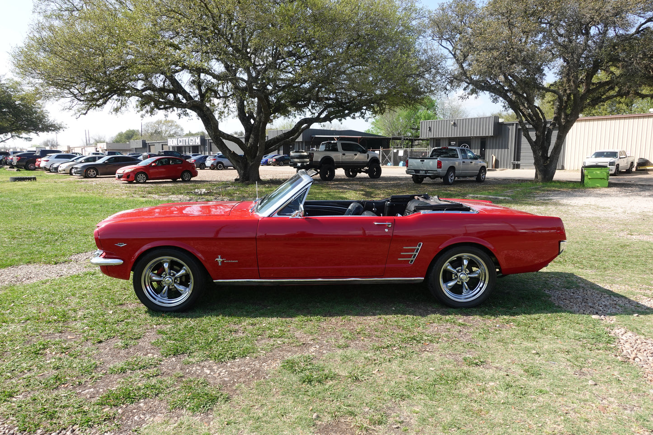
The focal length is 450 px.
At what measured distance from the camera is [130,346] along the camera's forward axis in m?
3.86

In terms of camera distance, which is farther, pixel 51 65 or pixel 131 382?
pixel 51 65

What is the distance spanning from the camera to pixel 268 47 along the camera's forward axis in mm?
17859

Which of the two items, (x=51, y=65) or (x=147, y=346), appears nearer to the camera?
(x=147, y=346)

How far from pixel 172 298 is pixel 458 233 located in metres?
3.04

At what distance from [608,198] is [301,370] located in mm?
16080

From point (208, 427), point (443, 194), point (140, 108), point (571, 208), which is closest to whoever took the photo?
point (208, 427)

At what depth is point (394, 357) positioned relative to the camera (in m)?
3.67

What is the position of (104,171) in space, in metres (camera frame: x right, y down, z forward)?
(-14.04, -2.88, 28.14)

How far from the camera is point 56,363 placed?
352cm

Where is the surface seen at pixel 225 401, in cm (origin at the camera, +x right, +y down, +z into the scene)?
(-69, 125, 303)

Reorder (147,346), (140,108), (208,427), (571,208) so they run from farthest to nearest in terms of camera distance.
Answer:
(140,108), (571,208), (147,346), (208,427)

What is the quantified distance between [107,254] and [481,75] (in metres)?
18.3

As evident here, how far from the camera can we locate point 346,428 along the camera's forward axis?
2.73 meters

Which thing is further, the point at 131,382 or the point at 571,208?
the point at 571,208

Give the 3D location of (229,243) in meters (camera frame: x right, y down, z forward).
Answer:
(-0.96, 0.26, 4.44)

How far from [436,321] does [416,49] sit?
19509 millimetres

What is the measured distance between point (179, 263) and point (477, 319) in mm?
3073

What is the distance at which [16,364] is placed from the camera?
11.5 ft

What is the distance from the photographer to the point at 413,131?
76.6m

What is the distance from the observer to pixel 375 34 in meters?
18.2

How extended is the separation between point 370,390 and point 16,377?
8.58ft

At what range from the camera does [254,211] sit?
493 centimetres
